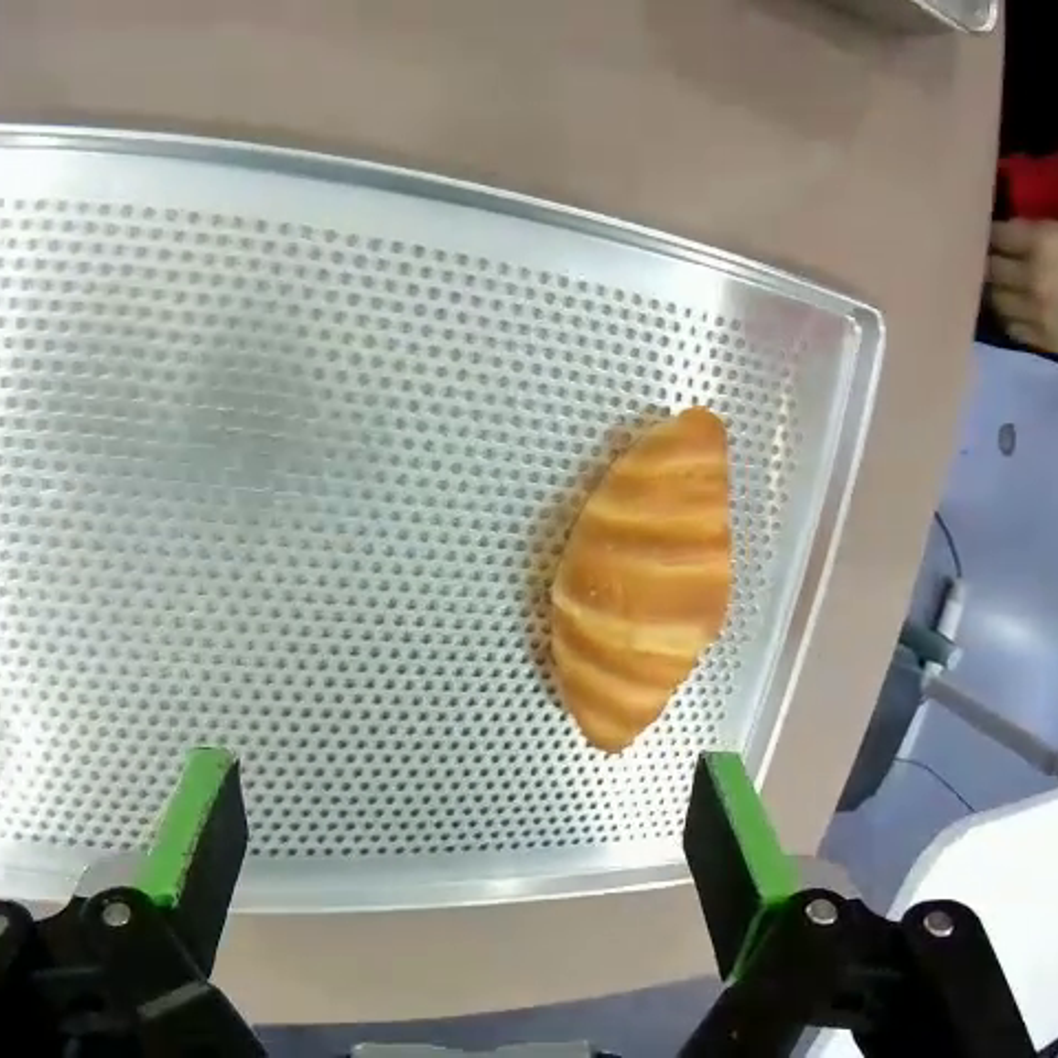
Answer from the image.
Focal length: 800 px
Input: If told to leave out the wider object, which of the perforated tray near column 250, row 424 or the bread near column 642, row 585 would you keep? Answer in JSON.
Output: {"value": "the bread"}
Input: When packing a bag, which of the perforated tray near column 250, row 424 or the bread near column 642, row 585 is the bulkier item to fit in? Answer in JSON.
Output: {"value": "the perforated tray"}
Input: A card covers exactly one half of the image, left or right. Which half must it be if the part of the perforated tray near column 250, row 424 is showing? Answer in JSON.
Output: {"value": "right"}
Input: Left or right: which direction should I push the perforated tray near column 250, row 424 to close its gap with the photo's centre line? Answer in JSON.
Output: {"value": "right"}
